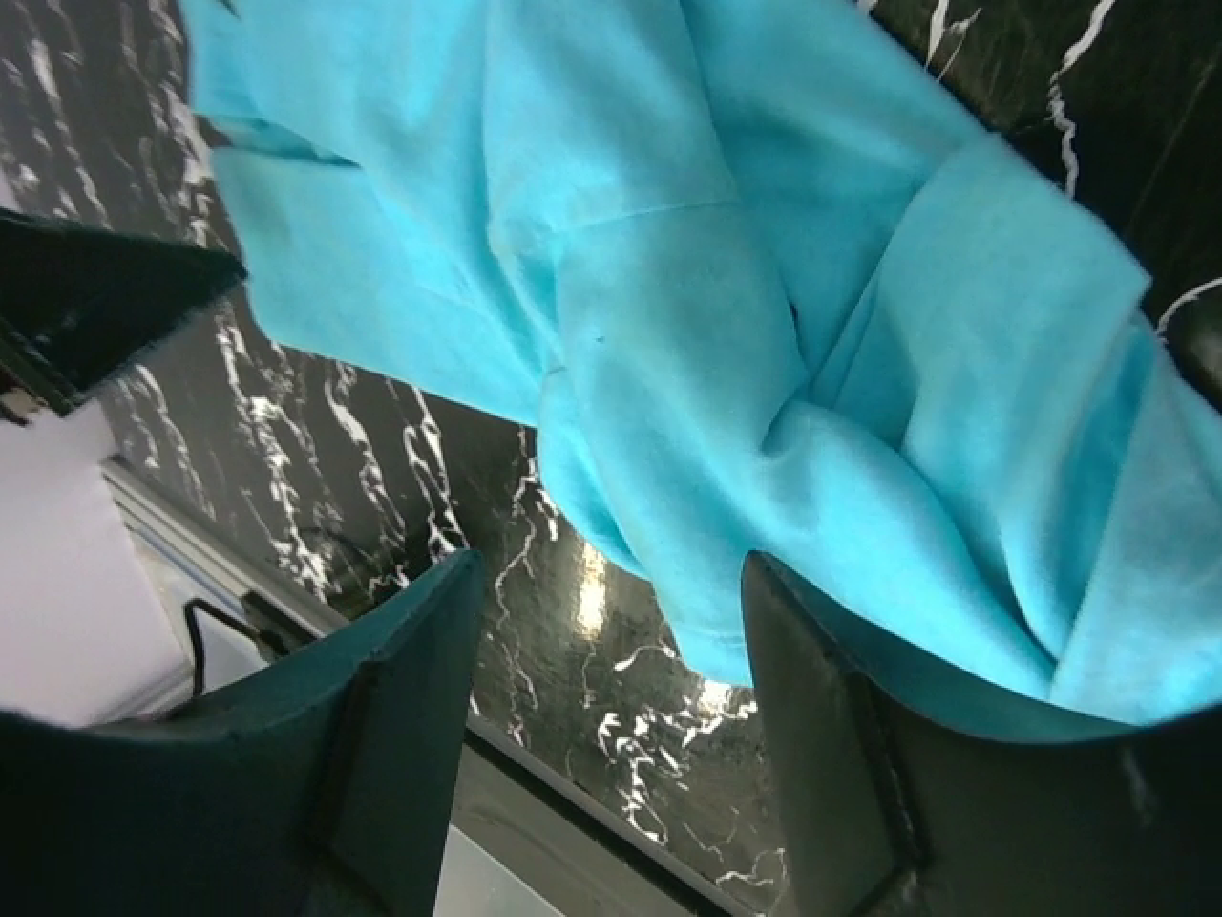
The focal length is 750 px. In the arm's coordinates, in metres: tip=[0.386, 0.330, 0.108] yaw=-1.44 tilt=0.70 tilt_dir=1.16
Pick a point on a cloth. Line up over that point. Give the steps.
Cloth: at (701, 239)
Spot straight below the gripper: (715, 474)
Error right in the picture ~ -0.011 m
Error up in the picture ~ 0.052 m
Picture right, in the arm's axes = (cos(yaw), sin(yaw)) = (cos(-1.44), sin(-1.44)) = (0.130, -0.991)
Picture up, in the arm's axes = (-sin(yaw), cos(yaw)) = (0.991, 0.130)
Move = error right * picture right + error up * picture up = -0.011 * (0.130, -0.991) + 0.052 * (0.991, 0.130) = (0.050, 0.018) m
Target = tip + move = (0.386, 0.330) + (0.050, 0.018) = (0.436, 0.348) m
Distance to move = sqrt(0.050**2 + 0.018**2) = 0.053 m
Lined up before moving (within 0.02 m)? 0.053 >= 0.02, so no
